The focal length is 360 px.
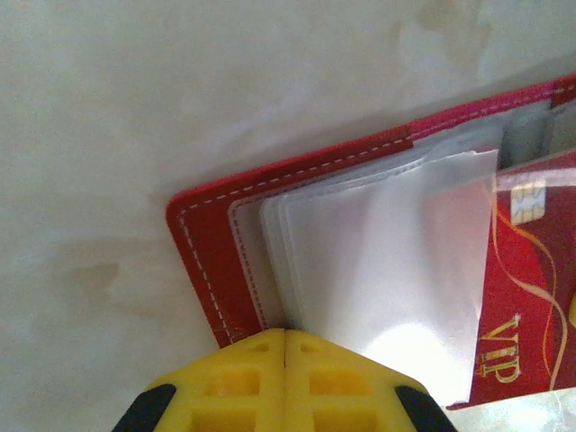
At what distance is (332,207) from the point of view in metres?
0.078

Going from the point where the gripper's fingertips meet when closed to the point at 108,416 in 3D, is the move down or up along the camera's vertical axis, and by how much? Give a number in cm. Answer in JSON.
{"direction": "down", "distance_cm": 1.8}

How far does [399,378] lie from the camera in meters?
0.066

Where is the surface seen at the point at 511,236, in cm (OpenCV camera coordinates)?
(5.9, 0.4, 9.1)

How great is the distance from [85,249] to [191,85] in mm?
41

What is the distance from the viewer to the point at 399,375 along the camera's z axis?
67mm

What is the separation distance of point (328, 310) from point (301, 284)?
10mm

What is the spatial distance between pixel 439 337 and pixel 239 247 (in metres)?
0.063

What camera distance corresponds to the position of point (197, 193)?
7.6 centimetres

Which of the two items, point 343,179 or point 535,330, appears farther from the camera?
point 535,330

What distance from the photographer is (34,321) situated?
0.077m

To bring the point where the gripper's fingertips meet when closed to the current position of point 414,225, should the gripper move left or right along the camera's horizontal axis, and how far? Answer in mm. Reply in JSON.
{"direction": "right", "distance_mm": 31}

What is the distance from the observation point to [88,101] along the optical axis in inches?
2.55

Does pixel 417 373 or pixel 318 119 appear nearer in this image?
pixel 318 119

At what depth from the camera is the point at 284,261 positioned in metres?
0.082

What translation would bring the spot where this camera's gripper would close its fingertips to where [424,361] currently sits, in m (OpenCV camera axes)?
(0.040, 0.007, 0.007)

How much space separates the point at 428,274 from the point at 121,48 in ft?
0.277

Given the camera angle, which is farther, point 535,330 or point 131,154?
point 535,330

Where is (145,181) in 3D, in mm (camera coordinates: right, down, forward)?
(-28, -8, 73)

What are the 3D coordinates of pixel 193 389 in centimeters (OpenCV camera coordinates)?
(-1.6, 3.0, 6.2)

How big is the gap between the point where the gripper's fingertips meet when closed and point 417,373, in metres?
0.040

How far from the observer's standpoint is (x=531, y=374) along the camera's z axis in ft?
0.375

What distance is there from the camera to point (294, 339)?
3.28 inches

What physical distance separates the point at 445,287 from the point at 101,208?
3.36 inches
